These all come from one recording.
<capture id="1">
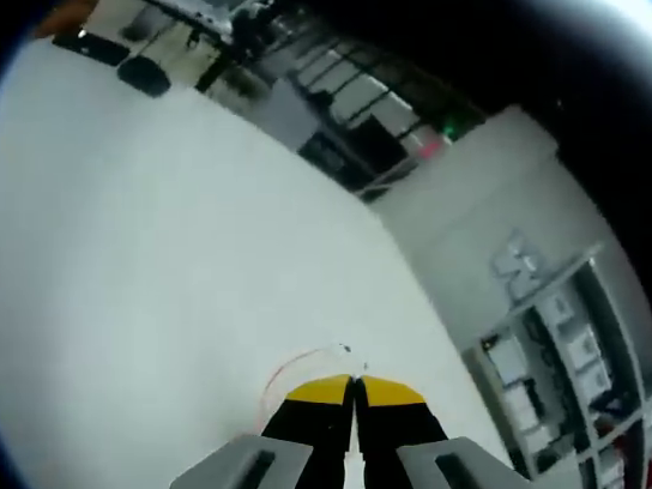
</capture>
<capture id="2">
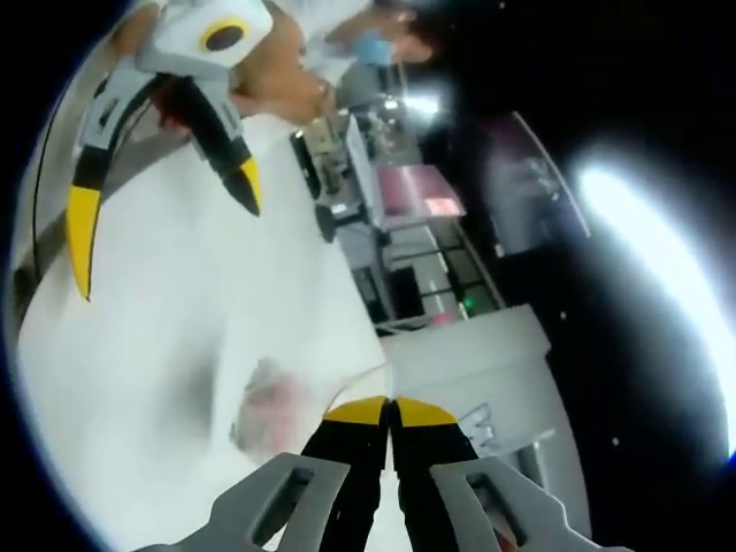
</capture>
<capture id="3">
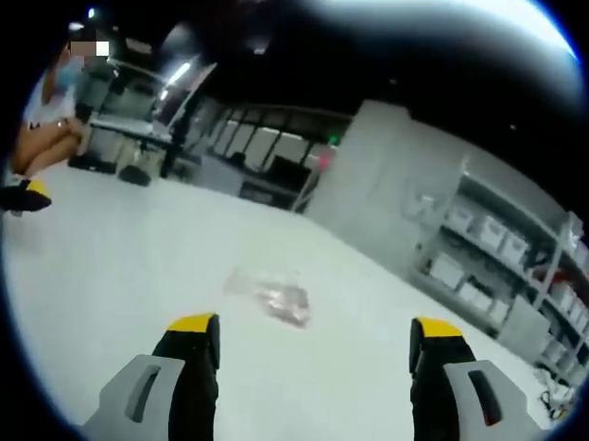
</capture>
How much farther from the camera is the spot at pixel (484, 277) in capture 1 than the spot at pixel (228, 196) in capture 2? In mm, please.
1849 millimetres
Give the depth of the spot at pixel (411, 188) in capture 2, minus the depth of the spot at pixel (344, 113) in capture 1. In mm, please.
-3169 millimetres
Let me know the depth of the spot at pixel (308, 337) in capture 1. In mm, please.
about 249 millimetres
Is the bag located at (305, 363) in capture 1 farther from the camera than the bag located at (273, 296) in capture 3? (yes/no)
no
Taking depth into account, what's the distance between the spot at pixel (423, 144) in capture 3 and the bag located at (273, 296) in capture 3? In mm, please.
about 2915 millimetres
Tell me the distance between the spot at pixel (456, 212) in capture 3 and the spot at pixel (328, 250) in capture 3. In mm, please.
about 1768 millimetres
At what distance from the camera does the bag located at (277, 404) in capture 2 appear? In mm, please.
about 236 millimetres
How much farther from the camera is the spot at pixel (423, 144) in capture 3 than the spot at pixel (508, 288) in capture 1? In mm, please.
310 millimetres
